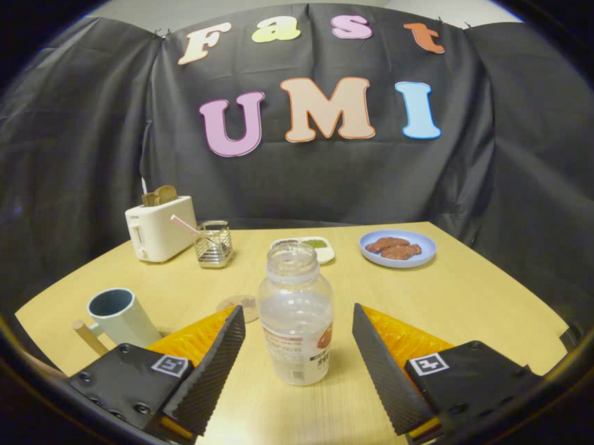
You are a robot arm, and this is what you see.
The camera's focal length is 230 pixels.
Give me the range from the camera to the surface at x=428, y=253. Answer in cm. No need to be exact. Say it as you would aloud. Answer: Forty-four centimetres.
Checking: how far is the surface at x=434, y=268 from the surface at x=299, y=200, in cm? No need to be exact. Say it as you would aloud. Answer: Fifty-eight centimetres.
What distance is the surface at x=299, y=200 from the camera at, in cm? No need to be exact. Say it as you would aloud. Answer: Eighty-seven centimetres.
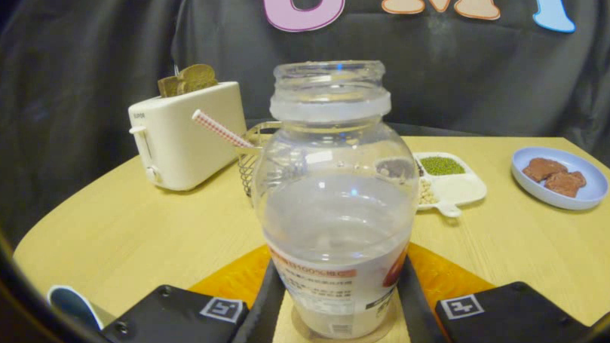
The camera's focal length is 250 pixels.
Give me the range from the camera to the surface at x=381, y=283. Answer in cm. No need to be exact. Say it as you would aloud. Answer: Nine centimetres.
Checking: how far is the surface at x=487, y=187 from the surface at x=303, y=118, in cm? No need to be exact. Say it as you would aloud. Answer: Thirty-one centimetres.
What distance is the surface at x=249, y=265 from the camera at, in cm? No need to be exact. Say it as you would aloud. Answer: Twelve centimetres.
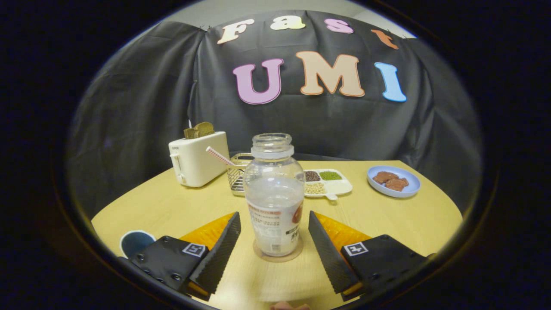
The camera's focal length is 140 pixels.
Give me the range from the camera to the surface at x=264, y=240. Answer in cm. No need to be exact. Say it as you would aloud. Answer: Fourteen centimetres.
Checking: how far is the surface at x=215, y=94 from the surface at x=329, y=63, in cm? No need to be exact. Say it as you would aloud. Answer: Seventy-four centimetres.
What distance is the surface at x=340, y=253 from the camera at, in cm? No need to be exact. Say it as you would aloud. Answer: Seven centimetres.
